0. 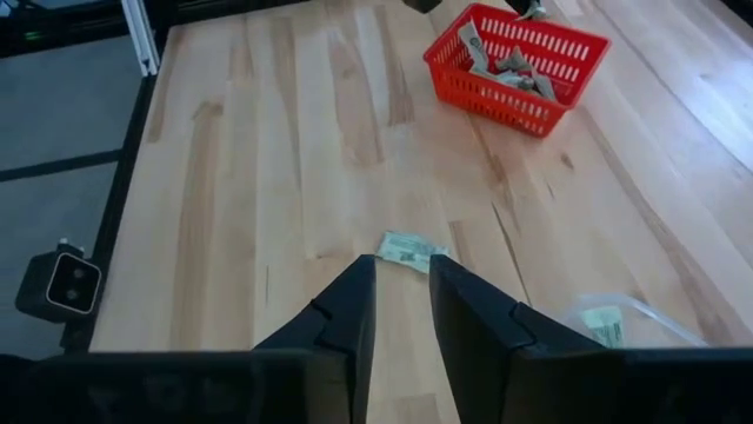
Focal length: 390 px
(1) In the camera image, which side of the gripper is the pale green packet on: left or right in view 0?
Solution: Right
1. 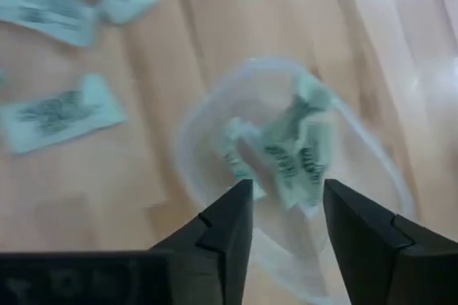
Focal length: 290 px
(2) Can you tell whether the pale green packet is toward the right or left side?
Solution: Left
